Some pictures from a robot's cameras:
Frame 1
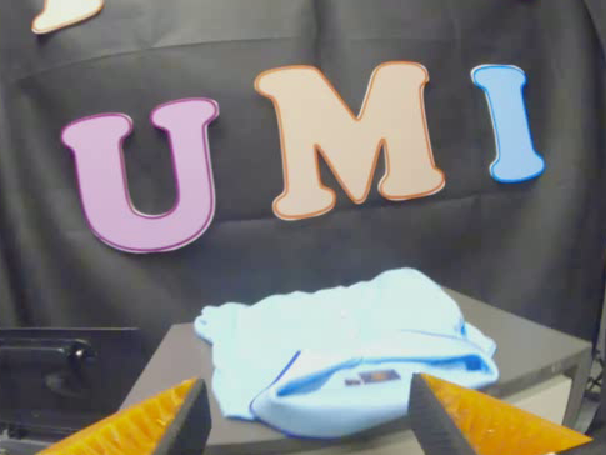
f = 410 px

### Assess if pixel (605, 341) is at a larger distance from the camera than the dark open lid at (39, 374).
Yes.

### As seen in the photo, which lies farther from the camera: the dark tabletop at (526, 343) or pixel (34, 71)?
Pixel (34, 71).

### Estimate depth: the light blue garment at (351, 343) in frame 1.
310 mm.

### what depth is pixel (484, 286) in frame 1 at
789 mm.

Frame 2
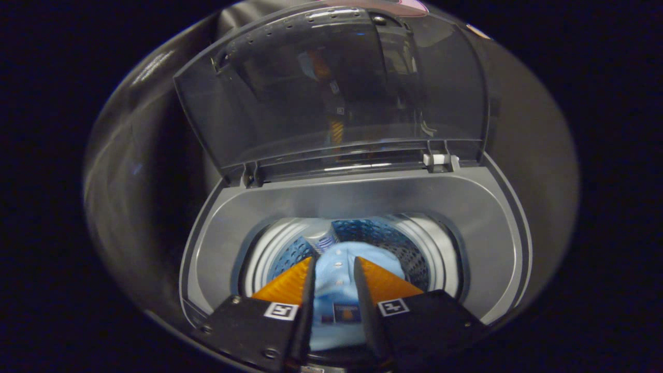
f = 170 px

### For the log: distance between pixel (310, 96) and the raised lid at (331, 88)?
22 mm.

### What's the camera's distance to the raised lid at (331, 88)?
128 mm.

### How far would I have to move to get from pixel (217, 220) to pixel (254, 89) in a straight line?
175 mm.

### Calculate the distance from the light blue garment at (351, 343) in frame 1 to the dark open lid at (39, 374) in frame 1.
467 mm.

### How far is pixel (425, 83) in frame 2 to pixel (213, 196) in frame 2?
289 mm.

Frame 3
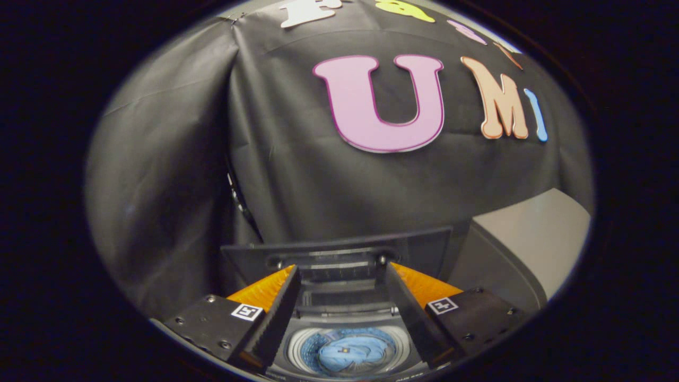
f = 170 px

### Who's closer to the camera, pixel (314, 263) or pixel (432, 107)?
Pixel (314, 263).

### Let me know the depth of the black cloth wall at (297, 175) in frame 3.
413 mm.

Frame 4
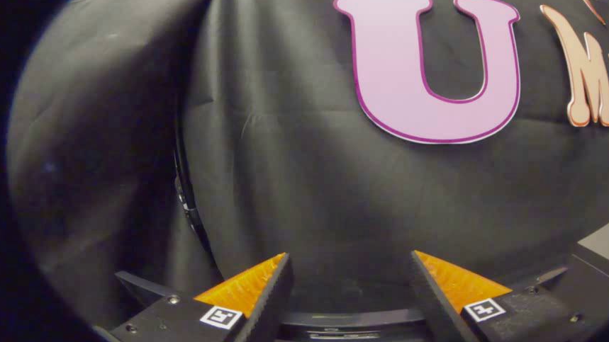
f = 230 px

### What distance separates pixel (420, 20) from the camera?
237 mm.

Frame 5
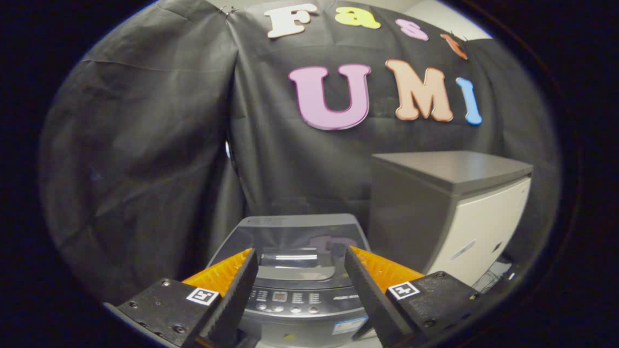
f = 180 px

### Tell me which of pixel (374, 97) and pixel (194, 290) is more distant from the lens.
Pixel (374, 97).

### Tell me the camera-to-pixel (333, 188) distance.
490 mm.

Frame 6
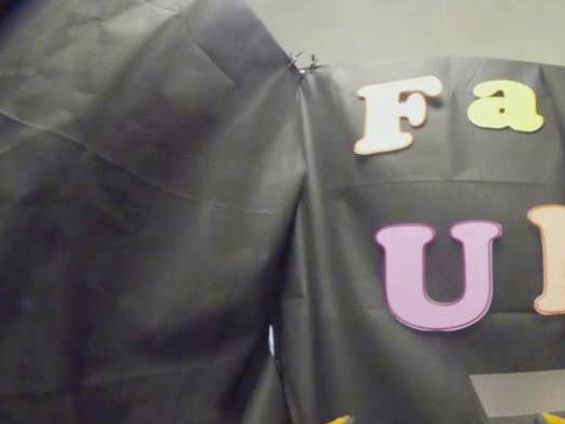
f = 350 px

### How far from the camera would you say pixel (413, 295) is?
741 mm.

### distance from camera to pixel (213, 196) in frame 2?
187 mm.

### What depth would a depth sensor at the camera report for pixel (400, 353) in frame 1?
273 mm.

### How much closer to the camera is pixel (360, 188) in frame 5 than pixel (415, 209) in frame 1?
284 mm.

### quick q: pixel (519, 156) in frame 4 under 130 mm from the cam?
No.

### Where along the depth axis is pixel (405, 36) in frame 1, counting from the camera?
754 mm.

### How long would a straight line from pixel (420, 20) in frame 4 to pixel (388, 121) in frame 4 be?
188 mm.

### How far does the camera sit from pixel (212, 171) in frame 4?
336 mm.

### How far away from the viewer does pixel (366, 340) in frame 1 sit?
308 mm.

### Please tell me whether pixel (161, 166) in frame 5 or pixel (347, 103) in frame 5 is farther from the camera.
Pixel (347, 103) in frame 5.

